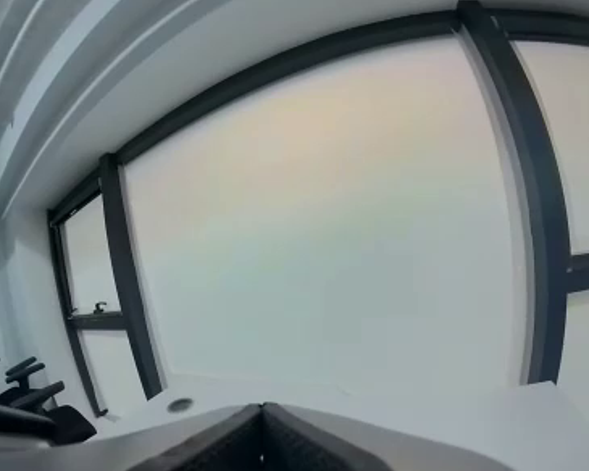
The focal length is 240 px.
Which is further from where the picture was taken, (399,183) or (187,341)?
(187,341)

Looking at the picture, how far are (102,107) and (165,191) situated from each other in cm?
45.2

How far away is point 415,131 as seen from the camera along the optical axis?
2.450 ft

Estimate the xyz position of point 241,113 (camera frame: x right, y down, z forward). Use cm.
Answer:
(-19.8, -48.9, 93.5)

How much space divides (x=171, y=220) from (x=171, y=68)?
2.022 feet

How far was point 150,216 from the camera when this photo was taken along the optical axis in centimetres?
107.3

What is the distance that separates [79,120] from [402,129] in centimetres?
123.1

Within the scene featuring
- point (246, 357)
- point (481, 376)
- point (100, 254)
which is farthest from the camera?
point (100, 254)

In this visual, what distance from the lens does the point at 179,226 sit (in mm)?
1013

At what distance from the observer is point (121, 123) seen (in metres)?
0.924

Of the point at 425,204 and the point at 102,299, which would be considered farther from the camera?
the point at 102,299

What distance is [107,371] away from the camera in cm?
120.5

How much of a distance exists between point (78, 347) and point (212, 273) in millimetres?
1477

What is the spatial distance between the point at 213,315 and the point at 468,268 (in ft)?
3.112

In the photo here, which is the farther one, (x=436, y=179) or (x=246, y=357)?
(x=246, y=357)

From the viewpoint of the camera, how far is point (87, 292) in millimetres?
1258

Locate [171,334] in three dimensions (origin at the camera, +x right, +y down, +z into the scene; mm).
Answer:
(-599, 472, 1024)

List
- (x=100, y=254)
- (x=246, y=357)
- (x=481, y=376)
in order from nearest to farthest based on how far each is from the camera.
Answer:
(x=481, y=376), (x=246, y=357), (x=100, y=254)

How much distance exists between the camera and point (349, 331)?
0.776 metres

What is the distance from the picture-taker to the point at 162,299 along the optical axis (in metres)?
1.045

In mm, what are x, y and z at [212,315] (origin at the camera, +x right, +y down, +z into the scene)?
(-347, 332, 949)

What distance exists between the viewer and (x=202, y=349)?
962mm

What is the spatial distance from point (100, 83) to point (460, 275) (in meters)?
1.445
